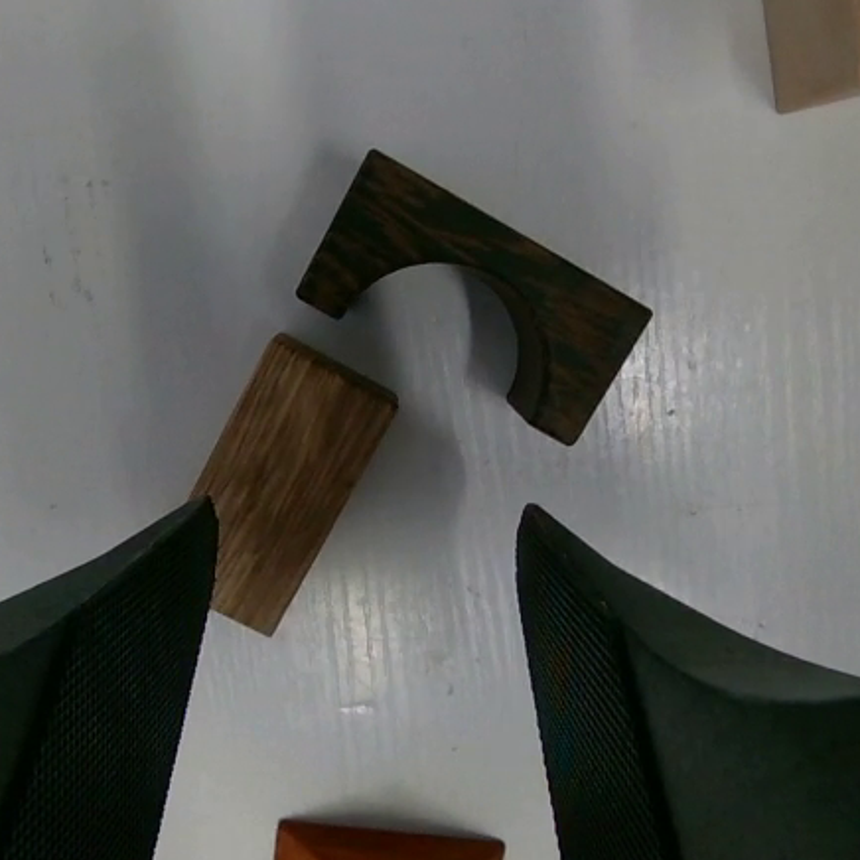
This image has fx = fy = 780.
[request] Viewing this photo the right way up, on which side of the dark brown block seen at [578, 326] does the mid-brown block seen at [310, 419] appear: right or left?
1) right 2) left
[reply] 2
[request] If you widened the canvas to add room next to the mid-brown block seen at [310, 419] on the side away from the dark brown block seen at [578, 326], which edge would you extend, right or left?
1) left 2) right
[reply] 1
